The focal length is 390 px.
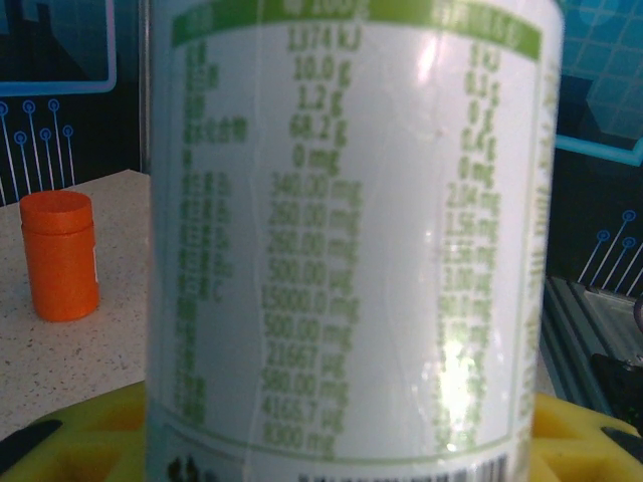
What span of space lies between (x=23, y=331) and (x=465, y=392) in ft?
1.32

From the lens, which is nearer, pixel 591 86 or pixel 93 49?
pixel 591 86

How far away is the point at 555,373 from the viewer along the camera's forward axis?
0.44 metres

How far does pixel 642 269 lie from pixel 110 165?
0.88m

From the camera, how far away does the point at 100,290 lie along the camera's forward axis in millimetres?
401

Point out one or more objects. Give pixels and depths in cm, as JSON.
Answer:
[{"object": "orange bottle", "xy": [60, 256], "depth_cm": 32.4}]

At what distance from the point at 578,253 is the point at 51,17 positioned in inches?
32.69

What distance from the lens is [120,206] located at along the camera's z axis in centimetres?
58.3

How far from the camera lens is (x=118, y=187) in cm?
64.6

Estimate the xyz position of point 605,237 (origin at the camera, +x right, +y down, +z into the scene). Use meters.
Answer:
(0.433, -0.005, 0.591)

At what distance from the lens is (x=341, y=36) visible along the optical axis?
4.1 centimetres

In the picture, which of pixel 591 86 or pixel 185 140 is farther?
pixel 591 86

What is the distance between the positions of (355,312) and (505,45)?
3.6 centimetres

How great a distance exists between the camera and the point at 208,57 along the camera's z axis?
44 millimetres

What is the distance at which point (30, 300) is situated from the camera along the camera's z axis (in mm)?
369

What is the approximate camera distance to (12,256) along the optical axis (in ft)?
1.39

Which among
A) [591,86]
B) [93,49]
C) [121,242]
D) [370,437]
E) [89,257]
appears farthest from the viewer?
[93,49]

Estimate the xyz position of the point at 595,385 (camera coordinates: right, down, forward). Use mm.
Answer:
(292, 154, 412)
